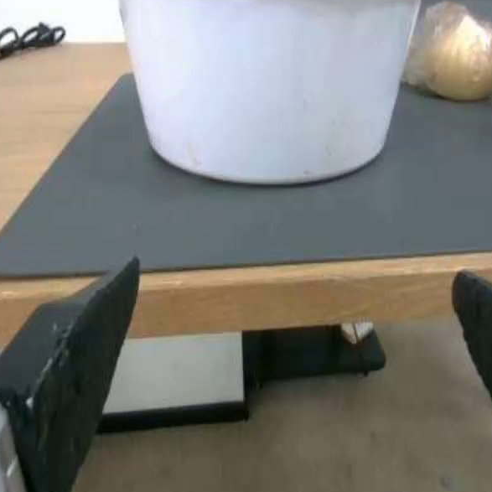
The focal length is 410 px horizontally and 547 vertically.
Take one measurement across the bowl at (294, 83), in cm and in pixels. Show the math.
Actual size ≈ 17.7 cm
Opposite edges: (136, 83), (399, 83)
Size in pixels = 399 - 136 = 263 px
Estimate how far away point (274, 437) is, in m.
1.10
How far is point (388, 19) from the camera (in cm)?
23.7
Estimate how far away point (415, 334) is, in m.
1.42
